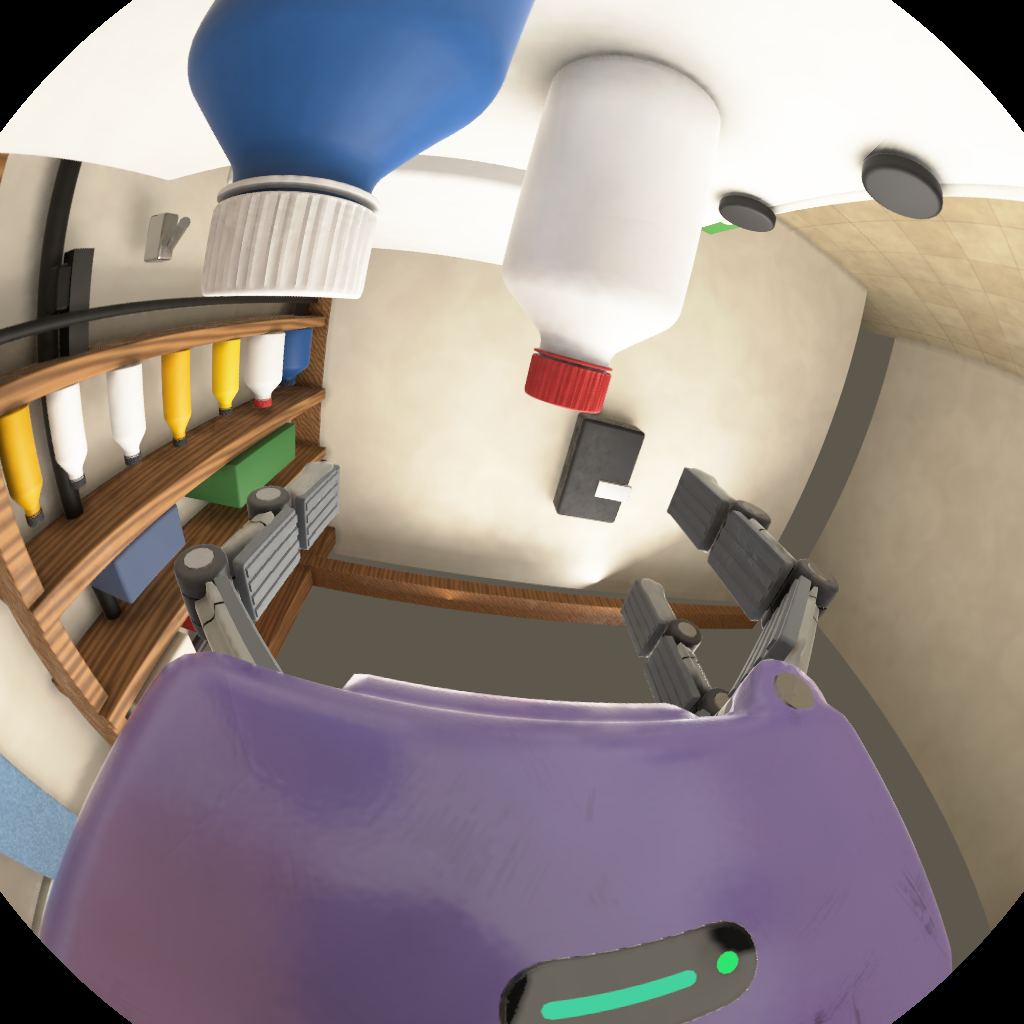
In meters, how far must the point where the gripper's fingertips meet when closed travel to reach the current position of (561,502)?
1.897

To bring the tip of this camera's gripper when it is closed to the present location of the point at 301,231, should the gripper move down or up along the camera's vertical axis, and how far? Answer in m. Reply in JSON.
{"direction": "up", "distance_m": 0.058}

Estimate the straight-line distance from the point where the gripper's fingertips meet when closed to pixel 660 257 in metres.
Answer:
0.147

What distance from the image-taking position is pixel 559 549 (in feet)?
7.742

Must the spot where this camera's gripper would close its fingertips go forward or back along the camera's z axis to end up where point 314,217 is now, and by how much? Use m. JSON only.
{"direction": "back", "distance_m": 0.094}

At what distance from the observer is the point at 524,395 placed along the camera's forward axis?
189.3 cm

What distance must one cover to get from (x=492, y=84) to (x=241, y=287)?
0.073 meters

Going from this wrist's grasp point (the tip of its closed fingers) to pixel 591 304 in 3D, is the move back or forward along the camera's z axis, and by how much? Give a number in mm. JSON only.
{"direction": "forward", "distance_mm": 19}

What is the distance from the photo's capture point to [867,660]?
2.004 meters

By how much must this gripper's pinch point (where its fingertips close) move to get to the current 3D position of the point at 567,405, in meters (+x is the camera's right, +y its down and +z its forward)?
(0.036, -0.063, 0.064)

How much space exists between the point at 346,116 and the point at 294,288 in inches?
1.52

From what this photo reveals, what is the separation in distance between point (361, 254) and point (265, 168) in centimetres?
3.2

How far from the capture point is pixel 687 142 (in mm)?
115

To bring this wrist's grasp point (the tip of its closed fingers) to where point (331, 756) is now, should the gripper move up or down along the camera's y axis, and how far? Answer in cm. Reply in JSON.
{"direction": "down", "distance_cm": 1.6}

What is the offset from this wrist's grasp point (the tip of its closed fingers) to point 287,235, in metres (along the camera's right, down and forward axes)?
(-0.039, -0.056, -0.095)

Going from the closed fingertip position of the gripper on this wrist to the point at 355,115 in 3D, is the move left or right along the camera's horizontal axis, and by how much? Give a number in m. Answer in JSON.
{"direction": "left", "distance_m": 0.026}

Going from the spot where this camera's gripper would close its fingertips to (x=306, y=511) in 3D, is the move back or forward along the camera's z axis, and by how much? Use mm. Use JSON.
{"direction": "back", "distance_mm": 36}

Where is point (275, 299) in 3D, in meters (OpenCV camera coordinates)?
(-0.927, -0.833, 1.145)

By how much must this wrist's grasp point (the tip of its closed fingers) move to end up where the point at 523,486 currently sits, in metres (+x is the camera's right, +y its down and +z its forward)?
(0.068, -0.145, 1.991)

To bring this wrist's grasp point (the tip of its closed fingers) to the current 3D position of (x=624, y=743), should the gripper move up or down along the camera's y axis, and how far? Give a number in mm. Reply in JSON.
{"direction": "down", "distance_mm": 19}
